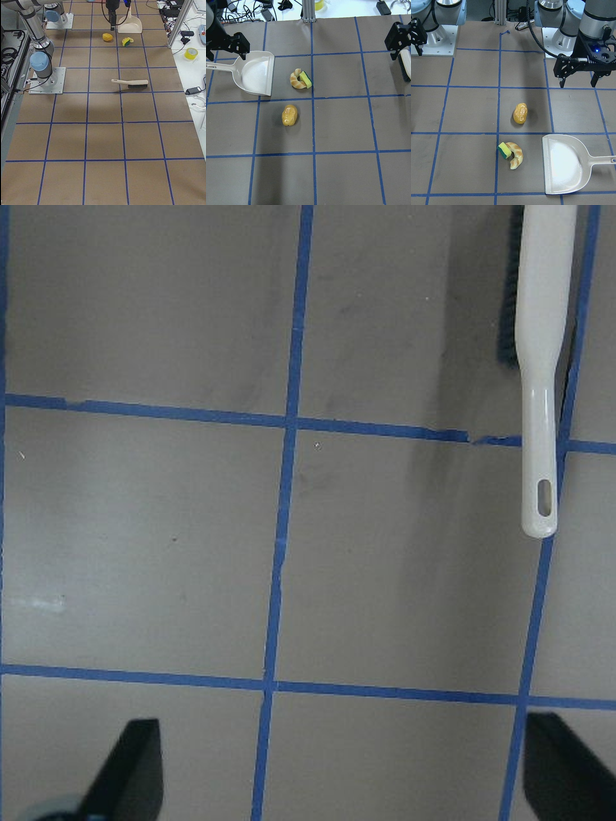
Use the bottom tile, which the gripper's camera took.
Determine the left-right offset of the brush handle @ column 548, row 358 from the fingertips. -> Centering the tool tip on the brush handle @ column 548, row 358 calls for a sideways translation of 17.6 centimeters right.
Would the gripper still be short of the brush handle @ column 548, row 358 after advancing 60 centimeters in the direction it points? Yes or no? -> no
